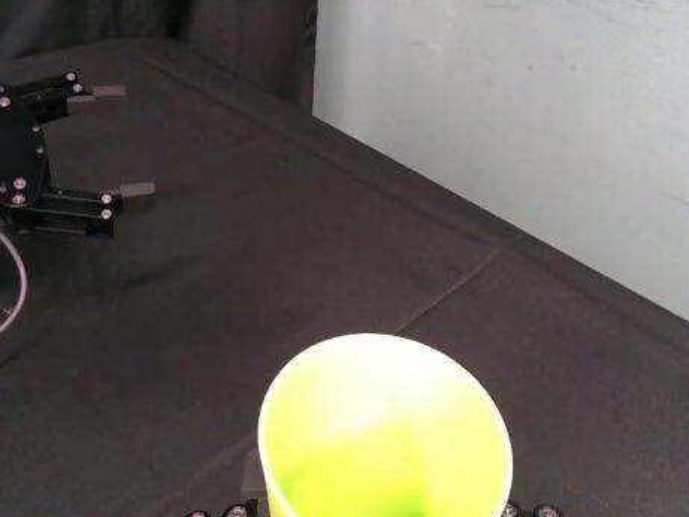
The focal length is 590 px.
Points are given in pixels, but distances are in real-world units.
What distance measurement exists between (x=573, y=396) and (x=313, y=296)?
183 mm

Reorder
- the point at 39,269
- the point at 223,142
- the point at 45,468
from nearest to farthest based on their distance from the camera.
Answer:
the point at 45,468
the point at 39,269
the point at 223,142

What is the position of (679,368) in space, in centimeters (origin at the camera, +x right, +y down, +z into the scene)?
(22.3, 7.4, 39.4)

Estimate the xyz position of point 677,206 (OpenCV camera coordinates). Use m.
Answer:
(0.372, -0.057, 0.665)

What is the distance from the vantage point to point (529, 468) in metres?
0.326

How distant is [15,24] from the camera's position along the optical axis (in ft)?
2.275

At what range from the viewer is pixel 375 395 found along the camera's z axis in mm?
167

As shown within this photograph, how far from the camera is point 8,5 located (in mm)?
680

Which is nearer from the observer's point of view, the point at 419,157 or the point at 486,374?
the point at 486,374

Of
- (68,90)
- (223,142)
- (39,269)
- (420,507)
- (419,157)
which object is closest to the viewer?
(420,507)

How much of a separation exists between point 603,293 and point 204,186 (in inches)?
13.34

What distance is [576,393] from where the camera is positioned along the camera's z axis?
370 mm

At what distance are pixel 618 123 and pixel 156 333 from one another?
0.564 meters

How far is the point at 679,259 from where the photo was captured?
0.686 meters

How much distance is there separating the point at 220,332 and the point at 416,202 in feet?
0.737

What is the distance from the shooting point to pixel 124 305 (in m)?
0.396

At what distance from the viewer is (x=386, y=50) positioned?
2.910 ft

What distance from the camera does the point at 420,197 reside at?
0.533 metres

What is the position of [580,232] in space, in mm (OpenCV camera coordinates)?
(303, -33, 766)

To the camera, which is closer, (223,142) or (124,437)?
(124,437)

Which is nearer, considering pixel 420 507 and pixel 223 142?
pixel 420 507

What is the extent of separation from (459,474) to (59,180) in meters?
0.464

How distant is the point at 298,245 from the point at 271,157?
13.9 centimetres
